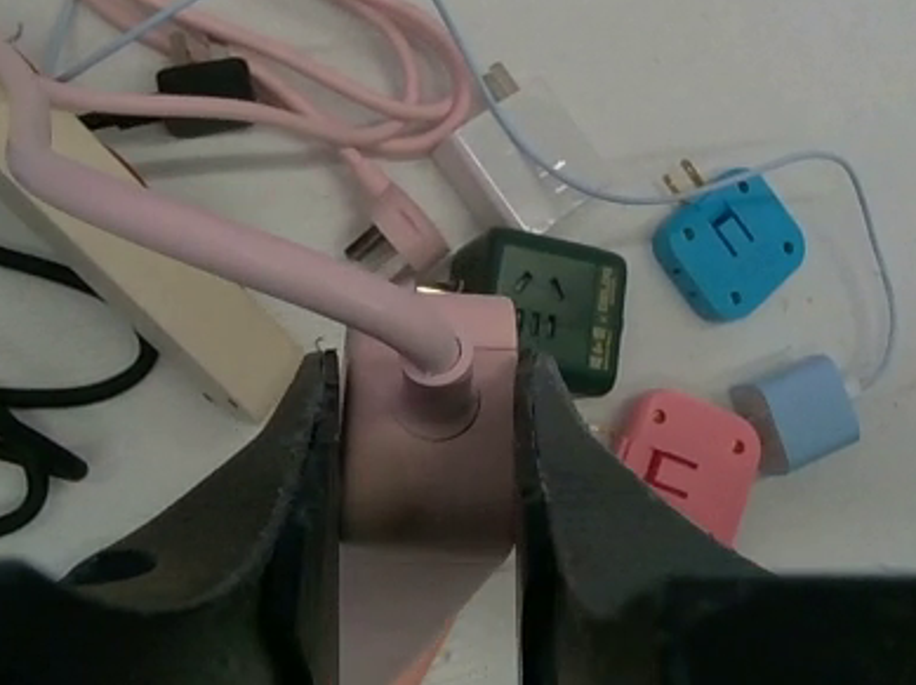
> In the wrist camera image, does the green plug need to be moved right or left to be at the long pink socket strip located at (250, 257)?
Left.
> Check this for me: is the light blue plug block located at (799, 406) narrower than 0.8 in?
No.
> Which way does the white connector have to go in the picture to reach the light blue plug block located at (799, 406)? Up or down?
Down.
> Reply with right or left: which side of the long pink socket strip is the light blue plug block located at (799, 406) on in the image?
Right.
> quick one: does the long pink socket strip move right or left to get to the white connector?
Right.
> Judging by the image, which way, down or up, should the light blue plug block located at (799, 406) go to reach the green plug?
Up.
